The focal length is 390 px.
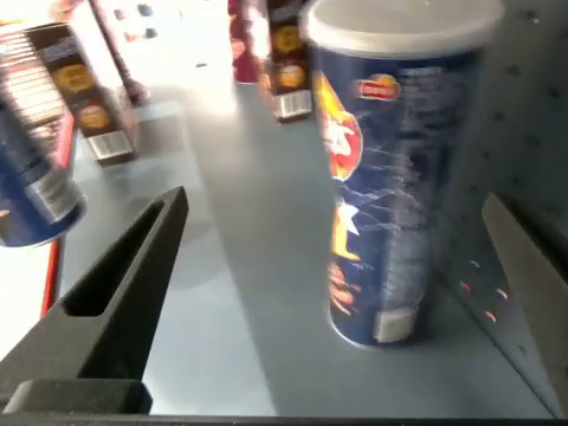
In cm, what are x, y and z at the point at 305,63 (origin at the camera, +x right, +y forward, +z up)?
(2.5, 43.5, 16.9)

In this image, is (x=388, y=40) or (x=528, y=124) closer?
(x=388, y=40)

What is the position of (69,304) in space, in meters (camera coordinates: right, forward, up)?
(-0.043, 0.081, -0.019)

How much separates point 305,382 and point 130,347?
211mm

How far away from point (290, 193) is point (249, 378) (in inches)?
7.71

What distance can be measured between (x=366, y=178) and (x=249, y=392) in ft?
0.602

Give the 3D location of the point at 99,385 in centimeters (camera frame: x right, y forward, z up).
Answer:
(-3.0, 6.5, -2.8)

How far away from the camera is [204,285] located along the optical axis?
335 mm

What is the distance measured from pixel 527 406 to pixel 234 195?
310mm

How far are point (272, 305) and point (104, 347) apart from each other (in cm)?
24.9

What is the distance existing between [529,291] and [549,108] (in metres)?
0.118

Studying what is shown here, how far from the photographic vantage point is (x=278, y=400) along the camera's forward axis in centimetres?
26.4

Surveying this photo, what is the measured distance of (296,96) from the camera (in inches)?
18.00

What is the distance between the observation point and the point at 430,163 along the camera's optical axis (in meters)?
0.157

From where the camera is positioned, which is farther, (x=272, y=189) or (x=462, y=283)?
(x=272, y=189)

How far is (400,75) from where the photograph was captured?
0.131m

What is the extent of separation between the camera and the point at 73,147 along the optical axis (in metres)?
0.495

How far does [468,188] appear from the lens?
0.794ft

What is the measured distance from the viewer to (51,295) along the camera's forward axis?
1.089 ft

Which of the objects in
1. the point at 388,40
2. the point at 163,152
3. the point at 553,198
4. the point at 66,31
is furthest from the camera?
the point at 163,152

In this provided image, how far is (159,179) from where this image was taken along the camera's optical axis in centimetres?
44.7

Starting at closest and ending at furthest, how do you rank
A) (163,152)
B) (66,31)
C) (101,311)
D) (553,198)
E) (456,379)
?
(101,311) < (553,198) < (456,379) < (66,31) < (163,152)

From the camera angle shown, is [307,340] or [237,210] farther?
[237,210]
